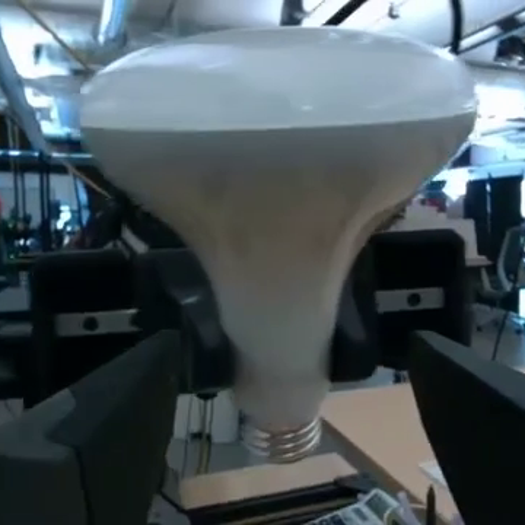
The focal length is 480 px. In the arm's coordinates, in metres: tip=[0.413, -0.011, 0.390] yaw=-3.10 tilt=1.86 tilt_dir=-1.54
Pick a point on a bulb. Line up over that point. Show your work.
Bulb: at (267, 131)
Going straight down, the gripper lands at: (294, 344)
Gap right in the image ≈ -0.007 m
Gap up in the image ≈ -0.021 m (measured in the arm's xy plane; from this camera angle, the point appears above the landing spot)
Image right, in the arm's axes = (cos(yaw), sin(yaw)) = (cos(-3.10), sin(-3.10)) = (-0.999, -0.042)
Image up, in the arm's axes = (-sin(yaw), cos(yaw)) = (0.042, -0.999)
Move = gap right · image right + gap up · image up = -0.007 · (-0.999, -0.042) + (-0.021) · (0.042, -0.999) = (0.006, 0.021) m
Target = tip + move = (0.413, -0.011) + (0.006, 0.021) = (0.419, 0.010) m
Distance to move = √(0.006² + 0.021²) = 0.022 m
Lined up already (within 0.02 m)? 0.022 ≥ 0.02, so no
